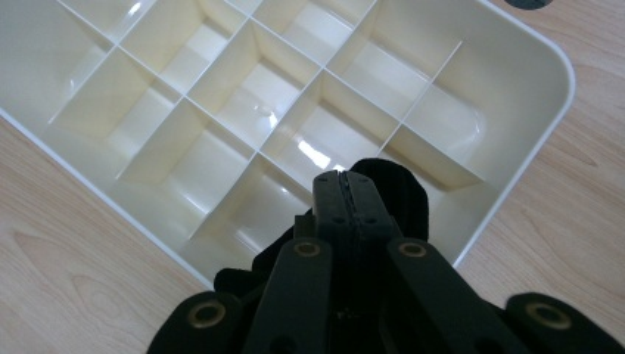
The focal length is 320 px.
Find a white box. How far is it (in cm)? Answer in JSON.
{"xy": [516, 81], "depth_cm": 18.5}
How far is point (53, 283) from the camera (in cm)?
23.1
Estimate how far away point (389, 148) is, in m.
0.227
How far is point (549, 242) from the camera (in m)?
0.219
